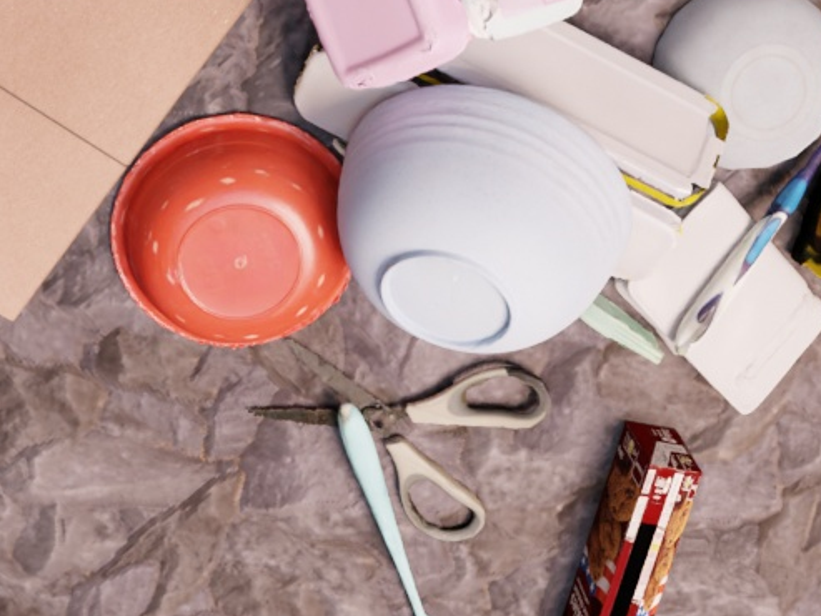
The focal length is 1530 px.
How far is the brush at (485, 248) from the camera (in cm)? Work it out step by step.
Edges: (337, 219), (633, 219)
True size across the line of sight ≈ 15.9 cm
Size in the image = 633 − 337 = 296 px
Distance from the camera = focal length × true size ÷ size in the image = 1530 × 15.9 ÷ 296 = 82.2 cm
